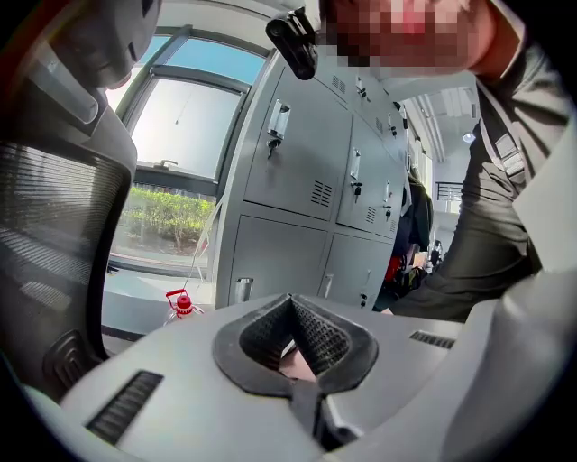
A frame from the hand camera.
Operator: depth from camera for the spot at (251, 135)
Reply in plain English.
Robot: From the look of it, the spot at (251, 135) is 0.256 m from the camera.
Operator: Where in the image can you see the locker bank?
Robot: (297, 171)
Operator: how far apart the spot at (301, 243) and the spot at (390, 279)
Reply in plain English.
Robot: The 3D distance between the spot at (301, 243) and the spot at (390, 279) comes to 1.201 m.
